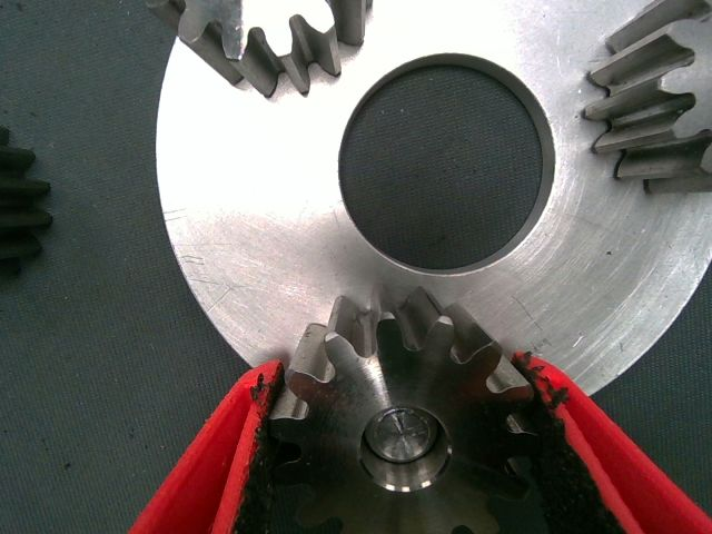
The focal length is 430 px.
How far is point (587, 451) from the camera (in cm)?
6.8
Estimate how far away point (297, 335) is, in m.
0.11
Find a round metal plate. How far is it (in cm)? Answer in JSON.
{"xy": [609, 260], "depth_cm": 10.2}
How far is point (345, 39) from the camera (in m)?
0.09
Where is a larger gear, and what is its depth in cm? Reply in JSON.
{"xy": [402, 401], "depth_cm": 7.5}
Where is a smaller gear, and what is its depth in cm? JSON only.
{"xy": [656, 77], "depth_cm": 7.4}
